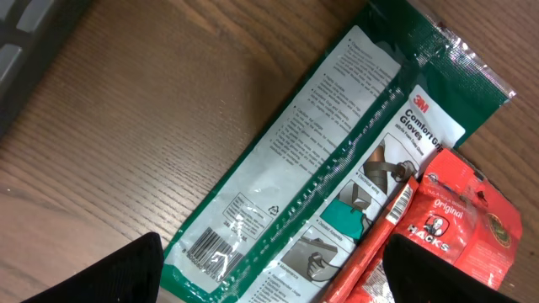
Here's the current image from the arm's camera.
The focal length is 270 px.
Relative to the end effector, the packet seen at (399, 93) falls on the right.
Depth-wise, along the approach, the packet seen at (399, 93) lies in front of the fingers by 14.3 cm.
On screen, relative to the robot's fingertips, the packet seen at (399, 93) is higher.
